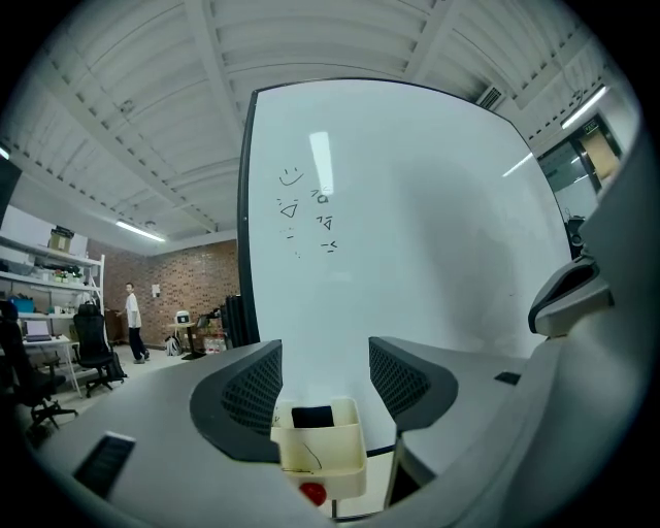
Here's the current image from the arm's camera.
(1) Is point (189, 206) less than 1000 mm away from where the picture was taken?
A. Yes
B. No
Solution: B
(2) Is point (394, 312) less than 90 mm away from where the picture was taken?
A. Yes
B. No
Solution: B
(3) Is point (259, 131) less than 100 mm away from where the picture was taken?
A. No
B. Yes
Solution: A
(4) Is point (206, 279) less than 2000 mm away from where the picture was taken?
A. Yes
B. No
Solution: B
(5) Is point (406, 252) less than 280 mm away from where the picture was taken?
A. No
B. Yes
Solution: B
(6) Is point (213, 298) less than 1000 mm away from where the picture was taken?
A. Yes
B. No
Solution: B
